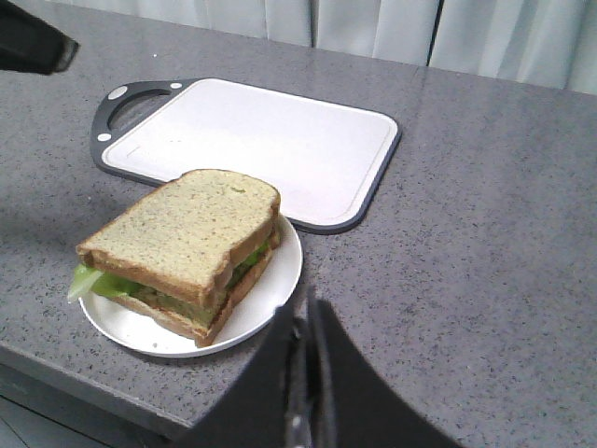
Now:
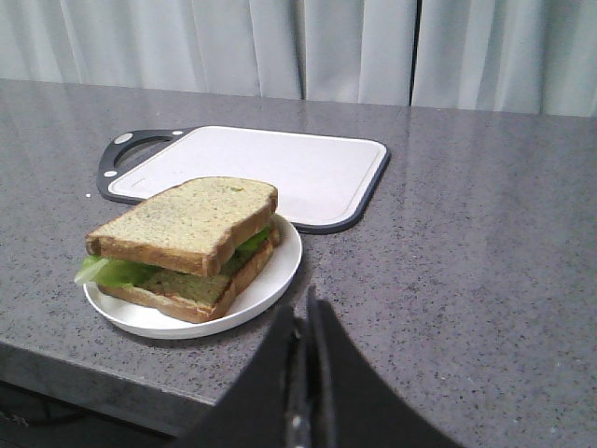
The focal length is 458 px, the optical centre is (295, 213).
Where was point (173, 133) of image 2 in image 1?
[171, 86]
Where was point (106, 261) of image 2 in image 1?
[100, 274]
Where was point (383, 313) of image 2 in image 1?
[379, 339]
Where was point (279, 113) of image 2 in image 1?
[286, 65]
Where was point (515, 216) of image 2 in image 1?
[523, 226]
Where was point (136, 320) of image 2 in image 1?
[131, 330]
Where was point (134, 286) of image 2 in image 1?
[129, 295]
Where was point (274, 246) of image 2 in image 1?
[273, 249]
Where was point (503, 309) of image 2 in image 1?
[498, 343]
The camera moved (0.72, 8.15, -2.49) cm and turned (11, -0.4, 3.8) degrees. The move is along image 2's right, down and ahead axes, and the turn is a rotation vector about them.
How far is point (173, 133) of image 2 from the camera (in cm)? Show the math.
In image 1: (171, 86)
Lens distortion: small
Without the rotation = (171, 86) rotated by (-11, 0.4, -3.8) degrees = (173, 185)
Disparity in y = 185 - 133 = 52 px
Pixels from centre = 185 - 213 = -28 px
Depth = (focal length * move down - pixels from centre * move ahead) / disparity = (458 * 8.15 - (-28) * (-2.49)) / 52 = (3732.7 - 69.72) / 52 = 3662.98 / 52 = 70.4 cm
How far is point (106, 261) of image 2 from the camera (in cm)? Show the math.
In image 1: (100, 274)
Lens distortion: small
Without the rotation = (100, 274) rotated by (-11, 0.4, -3.8) degrees = (102, 380)
Disparity in y = 380 - 261 = 119 px
Pixels from centre = 380 - 213 = 167 px
Depth = (focal length * move down - pixels from centre * move ahead) / disparity = (458 * 8.15 - 167 * (-2.49)) / 119 = (3732.7 - (-415.83)) / 119 = 4148.53 / 119 = 34.9 cm
